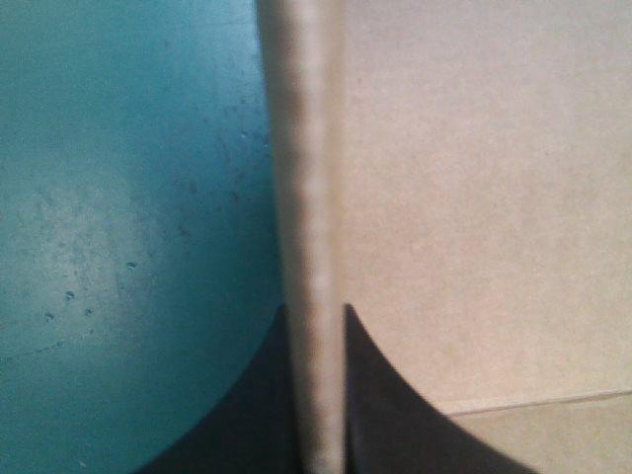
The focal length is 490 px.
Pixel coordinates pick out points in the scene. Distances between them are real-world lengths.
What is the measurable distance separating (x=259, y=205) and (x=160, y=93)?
0.200 feet

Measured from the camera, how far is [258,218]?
209 mm

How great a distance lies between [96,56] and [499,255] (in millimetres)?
184

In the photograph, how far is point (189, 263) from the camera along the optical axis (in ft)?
0.69

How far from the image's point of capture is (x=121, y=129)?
0.20 meters

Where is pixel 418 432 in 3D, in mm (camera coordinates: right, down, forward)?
(14, 30, 67)

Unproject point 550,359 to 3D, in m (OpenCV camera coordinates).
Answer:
(0.105, 0.065, 0.217)

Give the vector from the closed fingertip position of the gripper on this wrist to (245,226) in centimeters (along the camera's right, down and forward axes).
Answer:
(-3.0, -2.6, 8.9)

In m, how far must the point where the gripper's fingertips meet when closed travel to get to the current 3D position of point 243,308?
0.10

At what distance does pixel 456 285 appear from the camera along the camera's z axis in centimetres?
20.7

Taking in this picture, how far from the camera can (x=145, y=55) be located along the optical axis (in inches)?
7.79

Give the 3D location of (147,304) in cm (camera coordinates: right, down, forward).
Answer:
(-7.2, 4.0, 21.4)

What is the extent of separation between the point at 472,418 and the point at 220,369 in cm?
11.3

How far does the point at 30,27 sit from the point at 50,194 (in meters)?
0.07

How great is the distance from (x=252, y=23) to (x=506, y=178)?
0.12m

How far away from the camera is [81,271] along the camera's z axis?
0.692ft

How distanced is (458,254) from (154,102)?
141mm

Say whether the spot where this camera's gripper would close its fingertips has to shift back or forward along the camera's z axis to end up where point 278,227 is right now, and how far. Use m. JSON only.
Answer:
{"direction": "forward", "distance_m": 0.085}

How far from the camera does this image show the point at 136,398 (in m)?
0.22

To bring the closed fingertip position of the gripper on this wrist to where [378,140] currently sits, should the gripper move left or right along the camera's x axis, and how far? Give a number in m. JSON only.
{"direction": "right", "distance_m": 0.025}

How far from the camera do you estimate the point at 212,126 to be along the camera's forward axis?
0.664 feet

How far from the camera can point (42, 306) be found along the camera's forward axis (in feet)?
0.70
